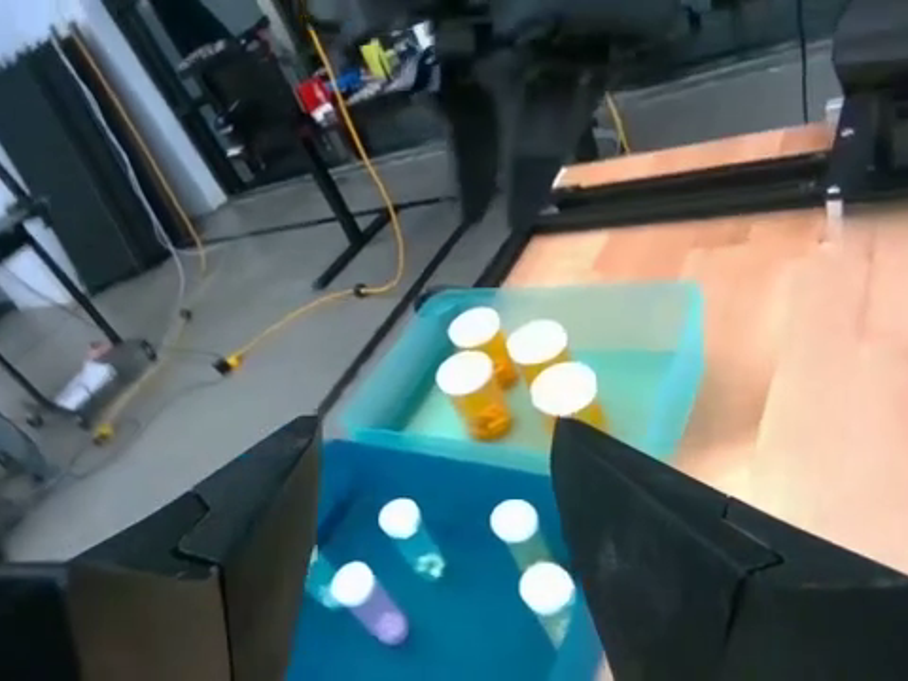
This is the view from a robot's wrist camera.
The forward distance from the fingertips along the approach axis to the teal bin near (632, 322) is 0.388 m.
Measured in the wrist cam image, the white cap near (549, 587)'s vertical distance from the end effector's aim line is 0.176 m down.
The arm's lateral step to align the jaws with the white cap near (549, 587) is 0.077 m to the right.
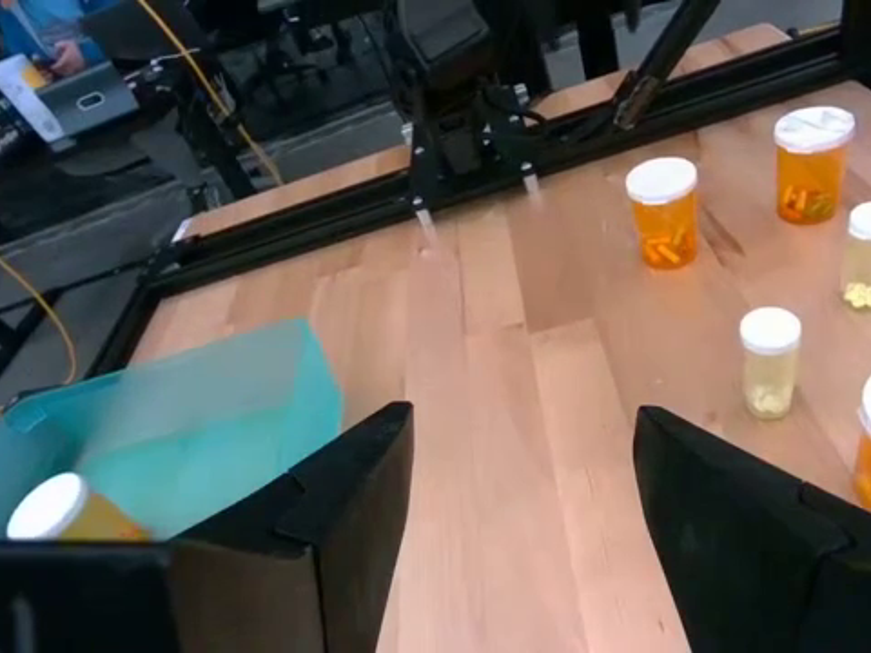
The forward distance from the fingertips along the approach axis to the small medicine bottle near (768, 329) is 0.170 m.
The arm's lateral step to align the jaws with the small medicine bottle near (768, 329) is 0.131 m to the right.
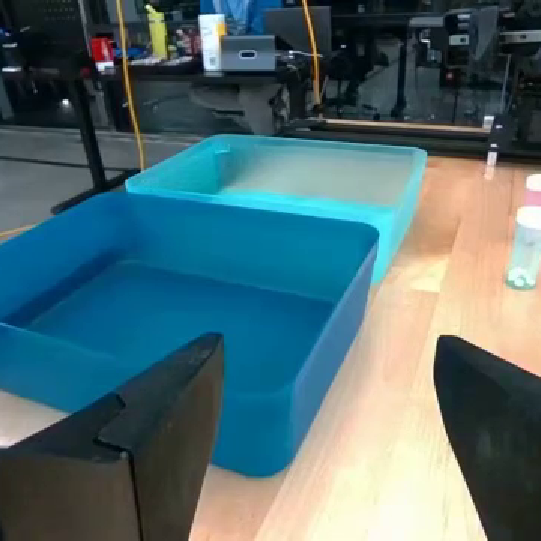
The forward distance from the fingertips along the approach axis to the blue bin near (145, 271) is 0.320 m.
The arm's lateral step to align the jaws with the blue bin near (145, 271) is 0.142 m to the left.
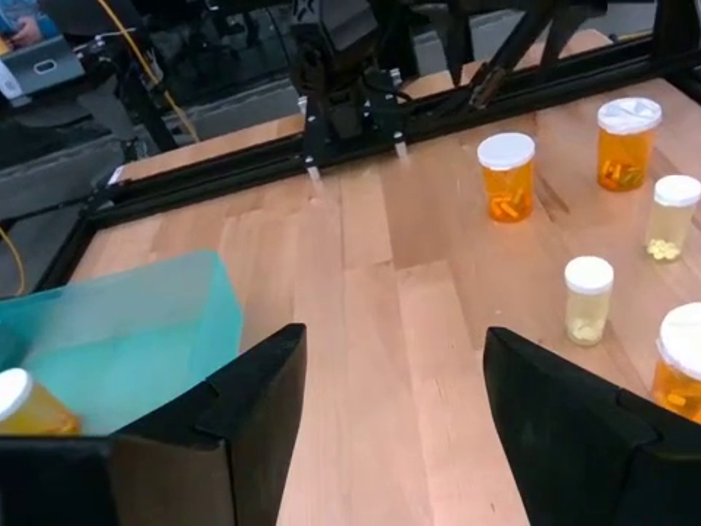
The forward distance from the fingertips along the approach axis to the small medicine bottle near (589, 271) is 0.171 m.
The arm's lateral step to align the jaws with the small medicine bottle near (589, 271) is 0.131 m to the right.
